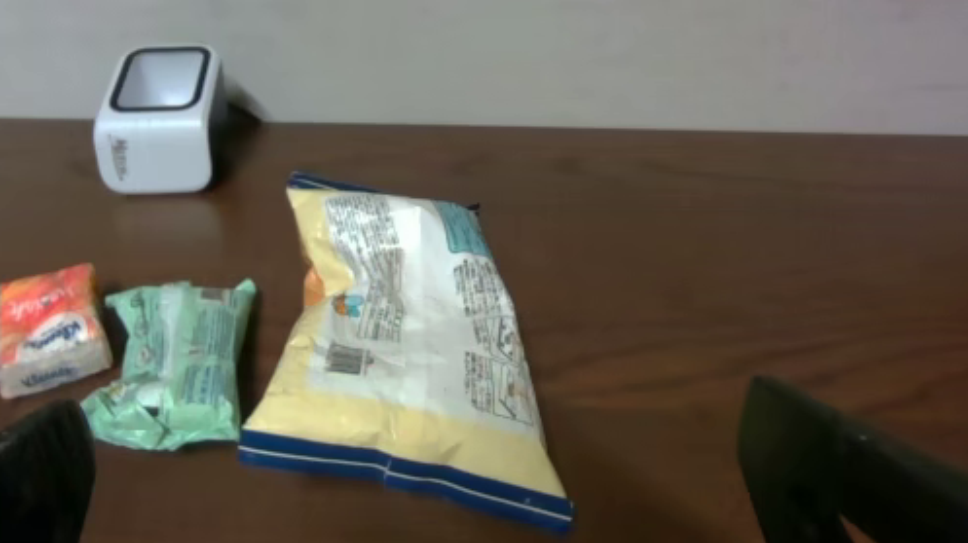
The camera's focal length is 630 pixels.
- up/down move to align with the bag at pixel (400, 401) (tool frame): Down by 10 centimetres
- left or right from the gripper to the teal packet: Left
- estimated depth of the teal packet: 28 centimetres
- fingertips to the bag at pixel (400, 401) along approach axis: 12 centimetres
